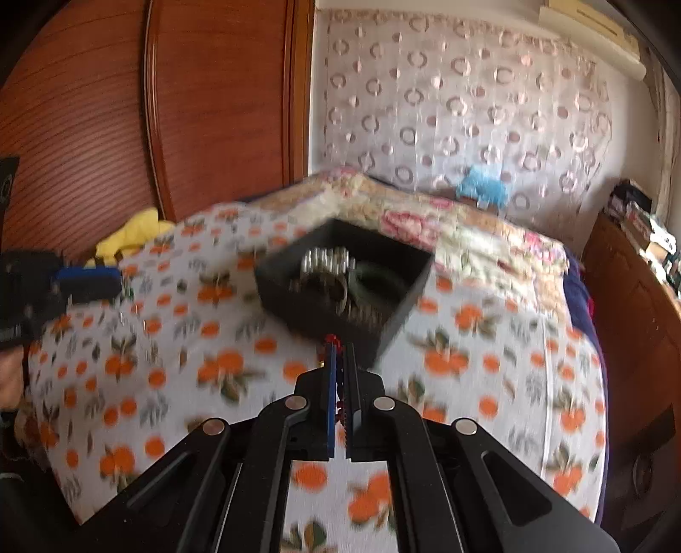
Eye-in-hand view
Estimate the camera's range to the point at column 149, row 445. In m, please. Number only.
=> 0.139
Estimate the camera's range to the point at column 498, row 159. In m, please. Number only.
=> 1.468
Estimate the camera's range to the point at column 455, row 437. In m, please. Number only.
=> 0.063
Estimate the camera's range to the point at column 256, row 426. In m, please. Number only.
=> 0.065
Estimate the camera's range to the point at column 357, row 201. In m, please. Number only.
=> 1.197
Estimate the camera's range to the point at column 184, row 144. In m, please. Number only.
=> 0.716
